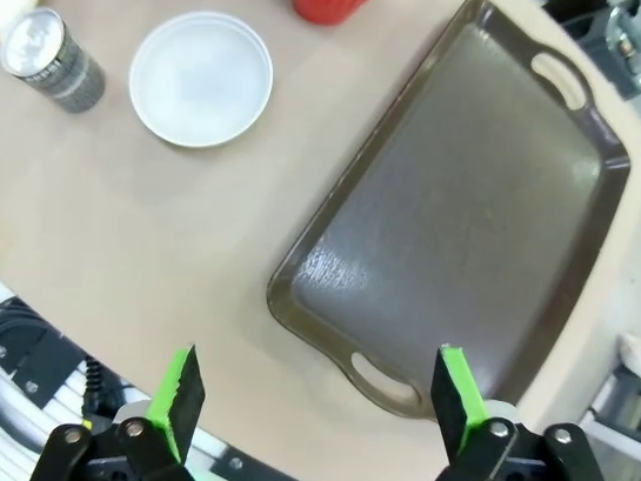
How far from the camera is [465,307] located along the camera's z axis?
0.401 m

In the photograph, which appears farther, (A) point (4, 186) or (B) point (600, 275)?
(B) point (600, 275)

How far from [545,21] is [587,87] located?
0.101 meters

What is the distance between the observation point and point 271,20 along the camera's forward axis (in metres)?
0.366

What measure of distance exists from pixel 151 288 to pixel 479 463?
1.071ft

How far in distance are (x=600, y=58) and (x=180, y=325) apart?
151.4 cm

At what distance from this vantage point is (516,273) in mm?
412

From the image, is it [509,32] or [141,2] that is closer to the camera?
[141,2]

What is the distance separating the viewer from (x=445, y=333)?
0.399 metres

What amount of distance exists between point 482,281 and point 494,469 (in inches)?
13.71

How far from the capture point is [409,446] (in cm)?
39.8

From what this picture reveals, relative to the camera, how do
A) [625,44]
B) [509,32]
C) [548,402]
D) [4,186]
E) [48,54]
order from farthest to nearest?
[625,44] → [548,402] → [509,32] → [4,186] → [48,54]

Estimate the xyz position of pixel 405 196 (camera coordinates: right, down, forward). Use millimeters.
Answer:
(78, -40, 388)

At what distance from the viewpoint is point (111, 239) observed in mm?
344

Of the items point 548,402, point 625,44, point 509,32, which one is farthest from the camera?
point 625,44

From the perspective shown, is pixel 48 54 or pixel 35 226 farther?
pixel 35 226

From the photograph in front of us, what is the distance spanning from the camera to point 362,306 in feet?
1.256

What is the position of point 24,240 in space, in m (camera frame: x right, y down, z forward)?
(-0.272, 0.000, 0.327)

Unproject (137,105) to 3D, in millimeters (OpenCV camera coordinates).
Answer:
(-143, -107, 303)

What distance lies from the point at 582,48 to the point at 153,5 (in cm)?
145.8

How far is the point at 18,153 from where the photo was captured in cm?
32.4

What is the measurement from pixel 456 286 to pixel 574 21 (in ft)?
5.063

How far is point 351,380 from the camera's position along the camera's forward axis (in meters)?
0.353
